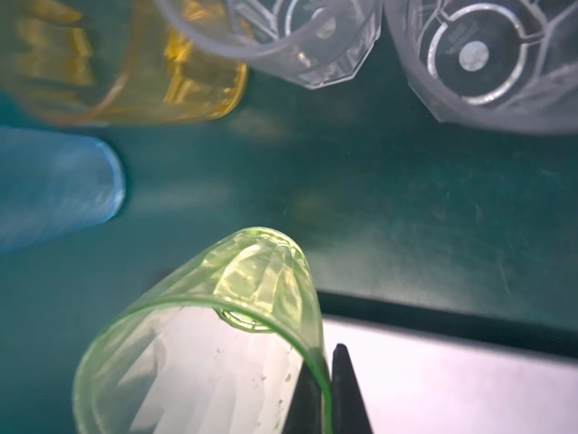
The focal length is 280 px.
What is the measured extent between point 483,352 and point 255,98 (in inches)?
7.94

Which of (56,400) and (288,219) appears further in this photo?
(56,400)

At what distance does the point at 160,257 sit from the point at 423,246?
0.647ft

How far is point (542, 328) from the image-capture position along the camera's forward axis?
0.477ft

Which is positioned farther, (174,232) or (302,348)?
(174,232)

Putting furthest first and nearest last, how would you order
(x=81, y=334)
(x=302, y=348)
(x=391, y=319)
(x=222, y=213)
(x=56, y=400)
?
(x=56, y=400) > (x=81, y=334) > (x=222, y=213) > (x=391, y=319) > (x=302, y=348)

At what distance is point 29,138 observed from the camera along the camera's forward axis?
0.627 feet

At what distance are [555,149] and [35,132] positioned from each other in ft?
1.02

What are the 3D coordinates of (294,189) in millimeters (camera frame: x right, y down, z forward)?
(5, -18, 186)

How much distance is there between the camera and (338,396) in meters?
0.07

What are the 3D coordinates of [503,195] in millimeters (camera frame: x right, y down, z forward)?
(117, -11, 142)

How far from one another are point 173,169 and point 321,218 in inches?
4.67

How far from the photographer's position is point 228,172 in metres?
0.20

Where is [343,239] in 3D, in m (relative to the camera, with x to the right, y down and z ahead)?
(0.036, 0.013, 0.179)

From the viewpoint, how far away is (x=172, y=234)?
23.0 centimetres

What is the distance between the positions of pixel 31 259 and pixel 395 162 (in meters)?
0.34

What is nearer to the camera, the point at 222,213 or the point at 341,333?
the point at 341,333

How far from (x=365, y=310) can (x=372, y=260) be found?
0.106 ft

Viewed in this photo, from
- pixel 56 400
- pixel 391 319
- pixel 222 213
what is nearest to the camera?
pixel 391 319

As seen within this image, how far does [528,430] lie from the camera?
155 mm

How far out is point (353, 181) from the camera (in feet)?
0.56

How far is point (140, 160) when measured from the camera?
9.05 inches

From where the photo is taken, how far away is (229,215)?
0.21 m
